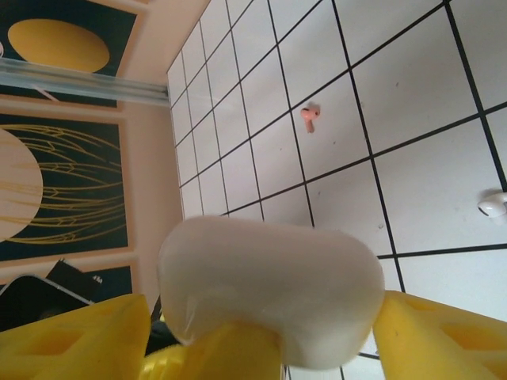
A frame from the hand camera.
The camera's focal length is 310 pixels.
Sweeping your eyes across this photo in one direction, from which side, right or left, should you start so that the pink earbud at (310, 112) is seen before the white earbud at (493, 207)? -> left
If we cropped this photo down to only its left half, would the white earbud at (493, 207) still be in it? -> no
If each object's y is its pixel distance from the top edge of the image, which is farther from zero, the white earbud at (493, 207) or the pink earbud at (310, 112)? -> the white earbud
